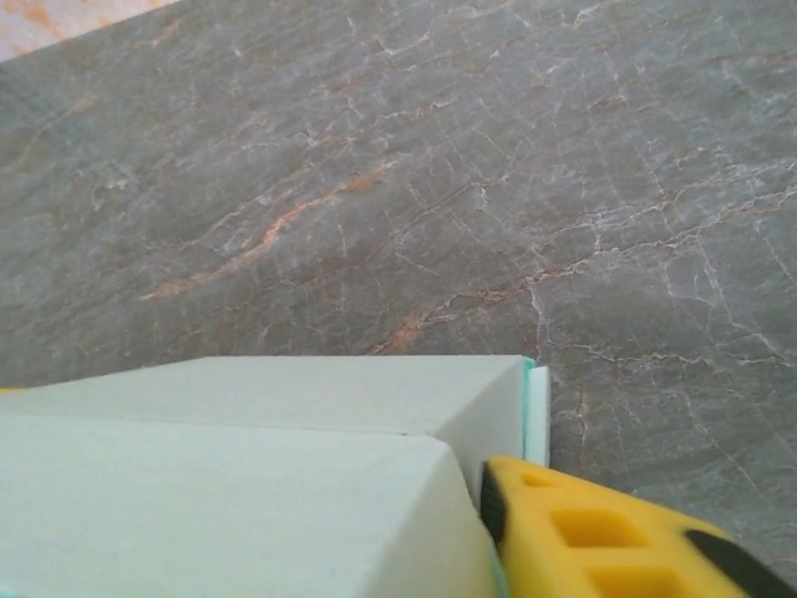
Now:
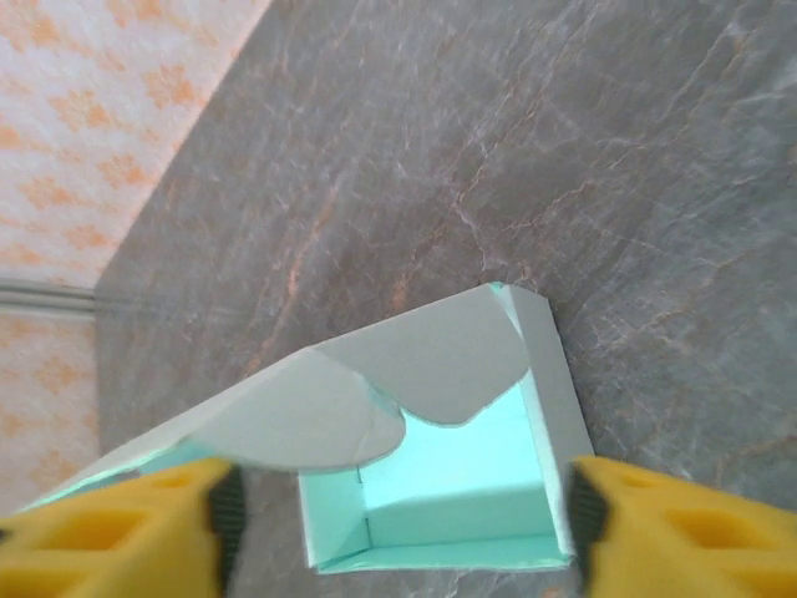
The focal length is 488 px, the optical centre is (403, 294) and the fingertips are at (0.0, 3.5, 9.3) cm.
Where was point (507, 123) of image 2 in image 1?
[640, 235]
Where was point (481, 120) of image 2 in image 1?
[610, 210]
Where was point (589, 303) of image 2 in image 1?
[642, 492]
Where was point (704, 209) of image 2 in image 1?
out of view
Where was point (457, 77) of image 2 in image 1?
[604, 148]
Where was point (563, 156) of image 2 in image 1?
[689, 313]
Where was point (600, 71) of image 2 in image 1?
[777, 254]
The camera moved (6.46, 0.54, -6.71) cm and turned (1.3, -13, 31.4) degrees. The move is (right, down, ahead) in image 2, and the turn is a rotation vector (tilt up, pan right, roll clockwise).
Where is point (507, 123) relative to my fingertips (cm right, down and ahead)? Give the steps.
Match in image 1: (640, 235)
Lens distortion: small
With the camera's turn undone = (640, 235) rotated by (-1.3, 13, -31.4) degrees = (712, 76)
Disparity in x = 712 - 507 = 205 px
Pixels from centre = 712 - 403 = 309 px
Depth = (focal length × move right - pixels from centre × move ahead) / disparity = (488 × 6.46 - 309 × (-6.71)) / 205 = (3152.48 - (-2073.39)) / 205 = 5225.87 / 205 = 25.5 cm
Right of the camera = (x - centre x) × depth / focal length = (507 - 403) × 25.5 / 488 = 5.4 cm
Down from the camera = (y - centre y) × depth / focal length = (123 - 294) × 25.5 / 488 = -8.9 cm
Offset = (right, down, depth) - fingertips = (5.4, -8.9, 25.5) - (0.0, 3.5, 9.3) = (5.4, -12.4, 16.2) cm
If I closed now, would that point be between the fingertips? no
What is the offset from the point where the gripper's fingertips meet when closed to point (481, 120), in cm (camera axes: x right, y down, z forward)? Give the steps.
Match in image 1: (610, 210)
Lens distortion: small
With the camera's turn undone = (610, 210) rotated by (-1.3, 13, -31.4) degrees = (665, 74)
Disparity in x = 665 - 481 = 184 px
Pixels from centre = 665 - 403 = 262 px
Depth = (focal length × move right - pixels from centre × move ahead) / disparity = (488 × 6.46 - 262 × (-6.71)) / 184 = (3152.48 - (-1758.02)) / 184 = 4910.5 / 184 = 26.7 cm
Right of the camera = (x - centre x) × depth / focal length = (481 - 403) × 26.7 / 488 = 4.3 cm
Down from the camera = (y - centre y) × depth / focal length = (120 - 294) × 26.7 / 488 = -9.5 cm
Offset = (right, down, depth) - fingertips = (4.3, -9.5, 26.7) - (0.0, 3.5, 9.3) = (4.3, -13.0, 17.4) cm
If I closed now, would that point be between the fingertips? no
